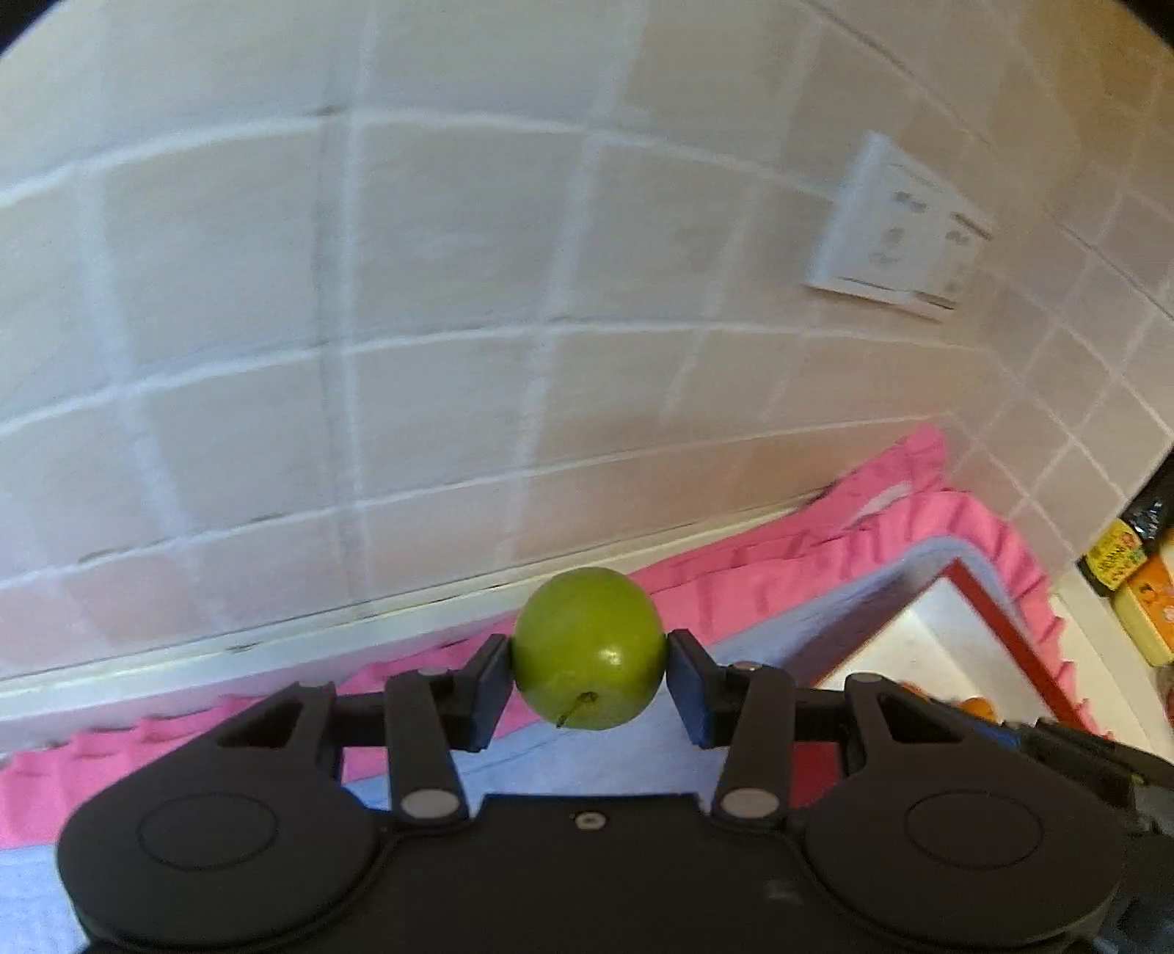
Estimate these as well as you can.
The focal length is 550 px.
Width of the round green apple at (588, 634) please. (Unit: inches) Leave out the unit.
Answer:
1.6
When you look at this picture and think about how far things are from the camera, which would you say is nearer, the pink cloth at (739, 581) or the round green apple at (588, 634)?
Answer:
round green apple
What's the spatial distance between the pink cloth at (739, 581) and the round green apple at (588, 634) in inches? Leave out the unit.
Answer:
9.3
